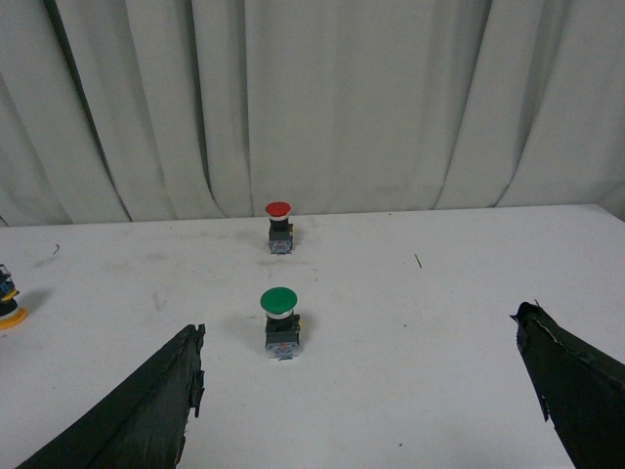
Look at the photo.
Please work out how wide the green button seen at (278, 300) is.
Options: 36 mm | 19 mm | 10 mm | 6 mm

36 mm

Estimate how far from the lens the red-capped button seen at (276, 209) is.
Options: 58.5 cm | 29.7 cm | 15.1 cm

58.5 cm

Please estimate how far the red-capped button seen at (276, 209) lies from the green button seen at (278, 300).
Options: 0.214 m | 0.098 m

0.214 m

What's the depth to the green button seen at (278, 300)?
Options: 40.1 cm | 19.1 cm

40.1 cm

